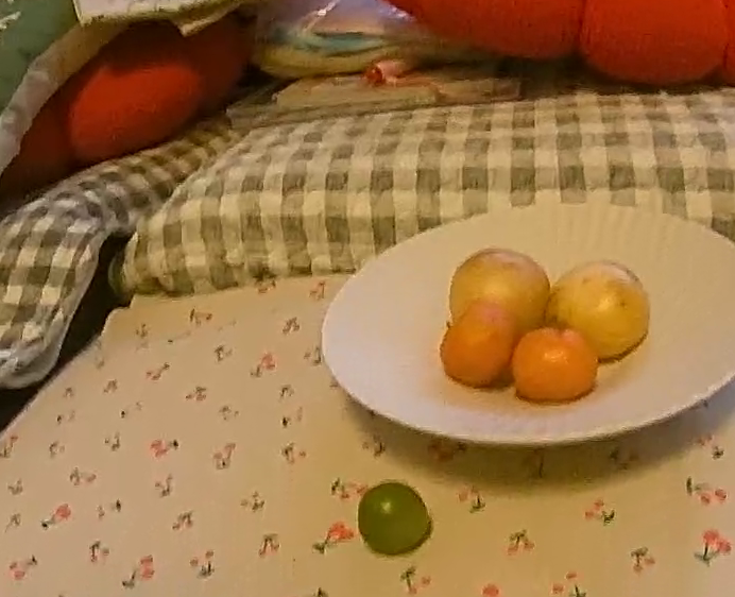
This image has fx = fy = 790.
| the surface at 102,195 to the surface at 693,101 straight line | 0.457 meters |
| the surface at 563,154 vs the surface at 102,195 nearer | The surface at 563,154 |
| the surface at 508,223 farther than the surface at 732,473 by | 0.155 meters |
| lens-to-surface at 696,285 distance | 0.372 meters |
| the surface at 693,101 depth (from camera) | 0.528 meters |
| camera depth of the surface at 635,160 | 0.471 meters |
